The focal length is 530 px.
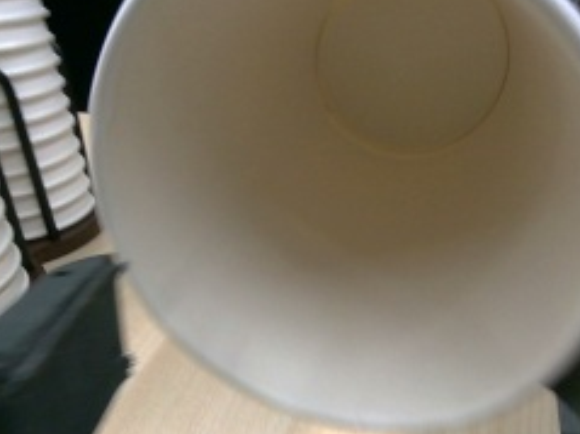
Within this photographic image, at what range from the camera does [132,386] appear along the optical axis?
0.247 metres

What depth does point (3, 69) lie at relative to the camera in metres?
0.292

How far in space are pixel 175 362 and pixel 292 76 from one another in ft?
0.549

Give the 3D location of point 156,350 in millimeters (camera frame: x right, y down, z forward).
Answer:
(-69, 69, 268)

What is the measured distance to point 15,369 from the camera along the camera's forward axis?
0.214ft

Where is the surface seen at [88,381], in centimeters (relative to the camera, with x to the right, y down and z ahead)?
(-3.2, 2.6, 8.1)

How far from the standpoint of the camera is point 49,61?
0.321 m

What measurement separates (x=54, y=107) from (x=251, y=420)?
8.86 inches

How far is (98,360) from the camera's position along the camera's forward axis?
85mm

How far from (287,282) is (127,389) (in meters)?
0.160

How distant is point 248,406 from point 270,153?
0.448 feet

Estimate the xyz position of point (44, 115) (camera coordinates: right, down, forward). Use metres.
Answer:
(-0.147, -0.061, 0.318)

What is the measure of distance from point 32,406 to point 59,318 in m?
0.014

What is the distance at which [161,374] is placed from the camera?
0.252m

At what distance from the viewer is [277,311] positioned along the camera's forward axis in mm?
114

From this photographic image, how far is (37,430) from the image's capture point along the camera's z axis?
2.63 inches

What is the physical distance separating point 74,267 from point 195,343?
0.026 meters

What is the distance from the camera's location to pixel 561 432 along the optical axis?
0.216 metres
